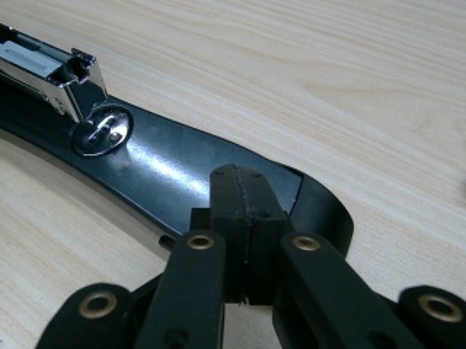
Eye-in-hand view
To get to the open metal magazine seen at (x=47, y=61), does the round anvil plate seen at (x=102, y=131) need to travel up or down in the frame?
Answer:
up
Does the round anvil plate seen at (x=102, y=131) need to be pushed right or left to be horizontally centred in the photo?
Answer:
right
